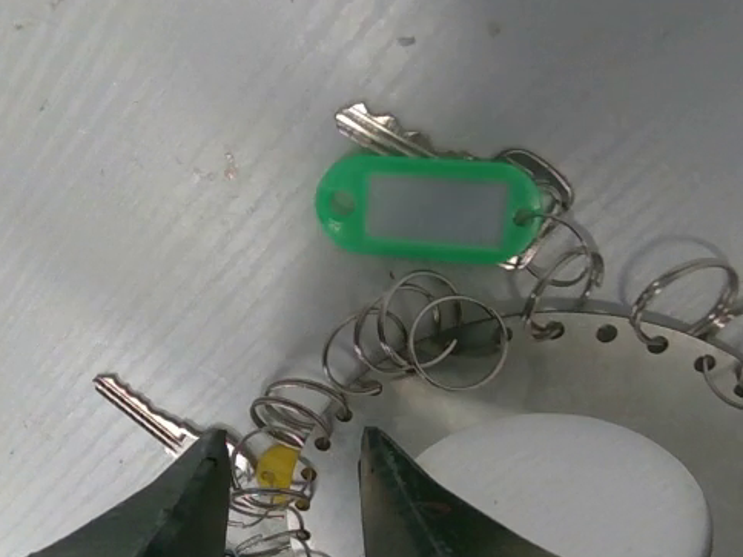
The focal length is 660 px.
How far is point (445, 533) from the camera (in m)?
0.09
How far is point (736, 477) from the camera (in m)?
0.16
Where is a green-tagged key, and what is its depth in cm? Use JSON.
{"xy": [404, 206], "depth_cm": 14.7}
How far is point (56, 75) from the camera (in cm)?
15.2
